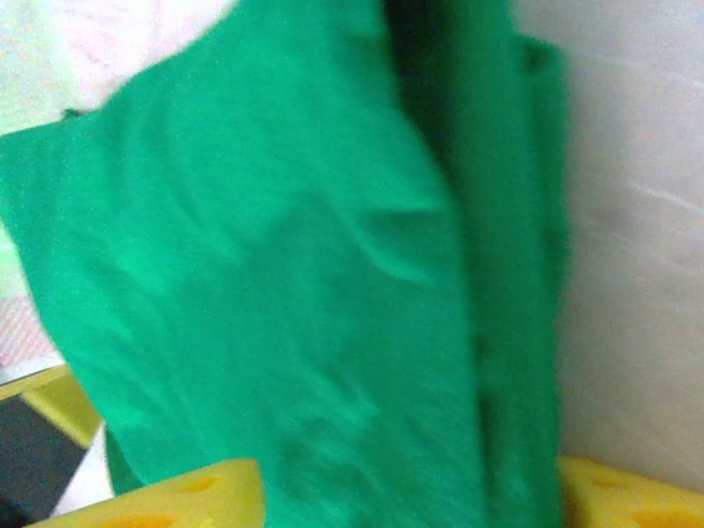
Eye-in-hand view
Operator: How far left or right, up or down, and forward or back must the fingertips move to reach the green shirt seen at column 310, row 311? Report lengths in centimeters.
Robot: 1.9 cm left, 2.3 cm up and 2.7 cm forward
